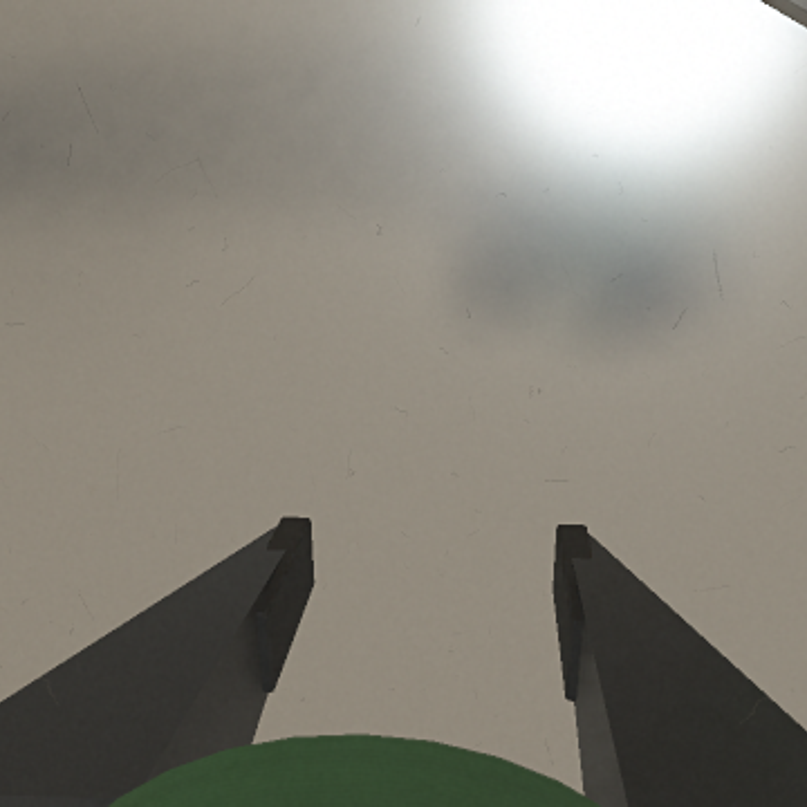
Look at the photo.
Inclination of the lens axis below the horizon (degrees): 61
